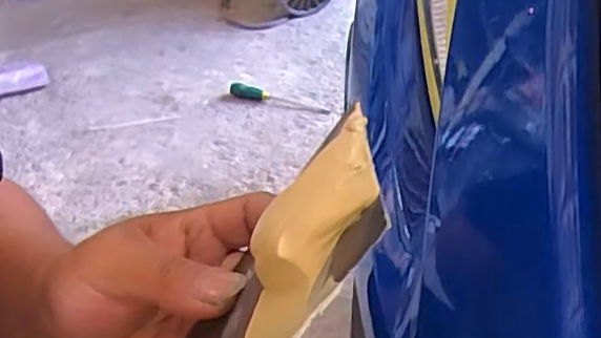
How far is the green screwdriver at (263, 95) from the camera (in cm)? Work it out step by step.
Edges: (230, 84), (328, 114)
Actual size across the view ≈ 22.3 cm
Size in pixels = √((328 - 230)² + (114 - 84)²) = 102 px
Focal length ≈ 630 px
Distance from the camera = focal length × actual size / size in pixels = 630 × 22.3 / 102 = 137.7 cm
